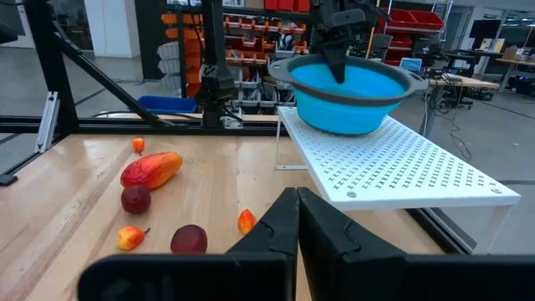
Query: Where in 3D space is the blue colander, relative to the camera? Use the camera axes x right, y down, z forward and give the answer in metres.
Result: 0.107, -0.062, 0.380
